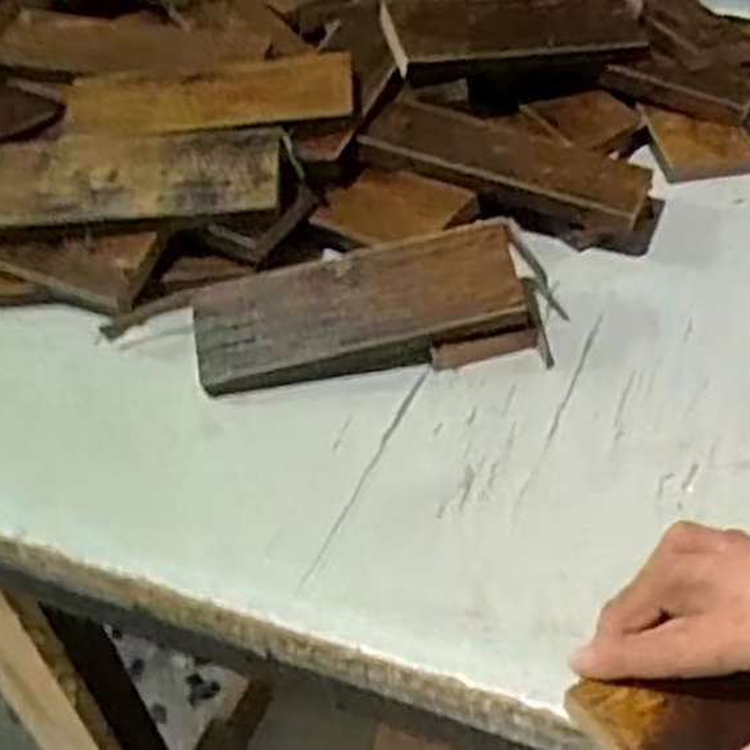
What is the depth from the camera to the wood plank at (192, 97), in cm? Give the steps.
Opposite edges: (66, 110), (353, 82)
True size across the line of sight ~ 18.4 cm
Size in pixels = sqrt((353 - 66)**2 + (110 - 82)**2) = 288 px
Focal length ~ 1010 px
Depth = focal length * true size / size in pixels = 1010 * 18.4 / 288 = 64.5 cm
